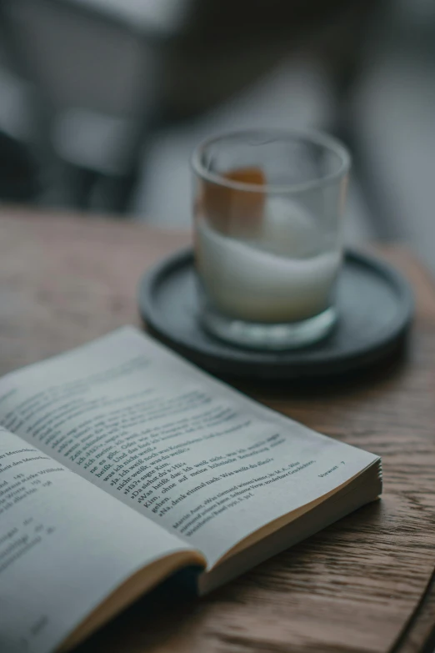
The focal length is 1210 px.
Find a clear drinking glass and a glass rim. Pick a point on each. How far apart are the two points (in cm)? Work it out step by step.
Clear drinking glass: at (268, 235), depth ≈ 57.0 cm
Glass rim: at (275, 187), depth ≈ 61.4 cm
Gap in the image plane ≈ 2.9 cm
Depth gap = 61.4 - 57.0 = 4.4 cm
Total distance = √(gap in the image plane² + depth gap²) = √(2.9² + 4.4²) = 5.3 cm
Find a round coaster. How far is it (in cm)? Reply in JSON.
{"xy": [333, 354], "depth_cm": 57.0}
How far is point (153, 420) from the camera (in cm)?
51.8
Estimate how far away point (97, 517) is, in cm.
44.6
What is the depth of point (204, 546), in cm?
44.7
